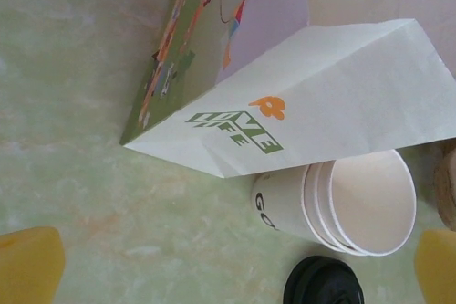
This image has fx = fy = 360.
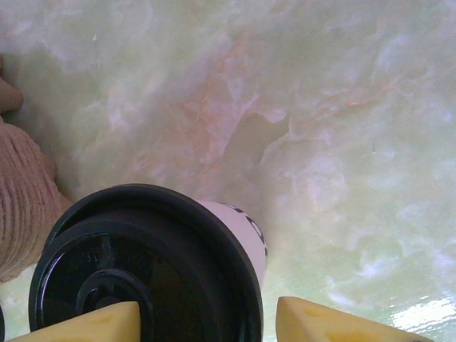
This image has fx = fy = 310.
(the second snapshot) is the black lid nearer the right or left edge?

left

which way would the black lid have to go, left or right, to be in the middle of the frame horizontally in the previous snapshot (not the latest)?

left

